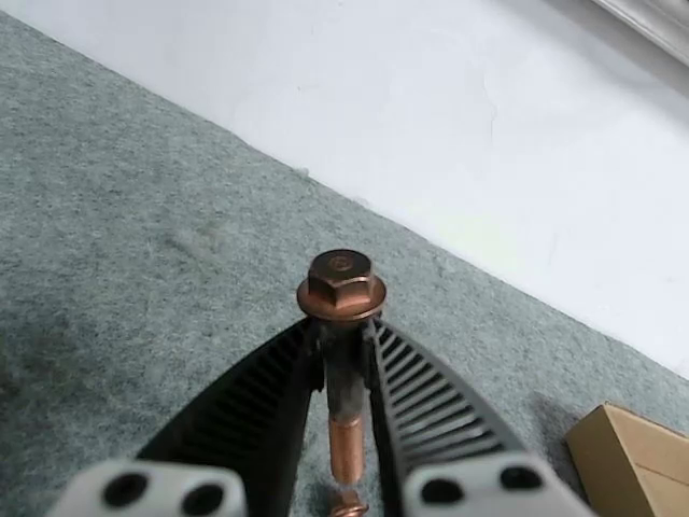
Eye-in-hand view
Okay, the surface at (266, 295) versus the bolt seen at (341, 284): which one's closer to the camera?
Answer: bolt seen at (341, 284)
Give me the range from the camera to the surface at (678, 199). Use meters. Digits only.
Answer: 0.439
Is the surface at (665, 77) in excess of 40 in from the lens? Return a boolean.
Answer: False
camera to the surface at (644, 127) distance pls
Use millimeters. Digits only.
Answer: 408
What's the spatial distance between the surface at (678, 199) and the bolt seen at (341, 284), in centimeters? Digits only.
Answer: 44.7
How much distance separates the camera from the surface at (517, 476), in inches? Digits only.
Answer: 3.2
